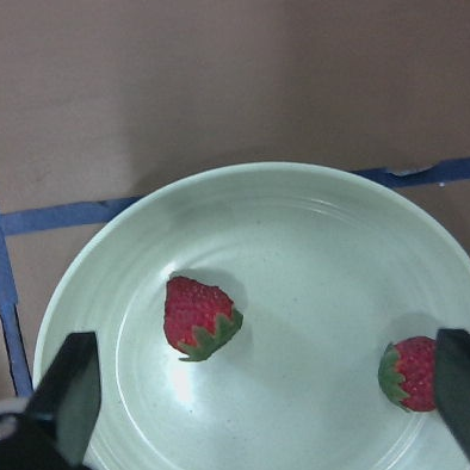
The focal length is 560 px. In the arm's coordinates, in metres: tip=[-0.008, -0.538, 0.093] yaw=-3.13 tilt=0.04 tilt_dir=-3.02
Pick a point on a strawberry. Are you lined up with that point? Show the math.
Strawberry: at (201, 320)
Going straight down, the gripper lands at: (249, 259)
Offset right in the image: about -0.021 m
Offset up in the image: about -0.018 m
Image right, in the arm's axes = (cos(yaw), sin(yaw)) = (cos(-3.13), sin(-3.13)) = (-1.000, -0.012)
Image up, in the arm's axes = (-sin(yaw), cos(yaw)) = (0.012, -1.000)
Move = offset right * image right + offset up * image up = -0.021 * (-1.000, -0.012) + (-0.018) * (0.012, -1.000) = (0.021, 0.018) m
Goal = tip + move = (-0.008, -0.538) + (0.021, 0.018) = (0.013, -0.520) m
Length of the move = sqrt(0.021^2 + 0.018^2) = 0.028 m
Lined up (within 0.02 m)? 0.028 >= 0.02, so no
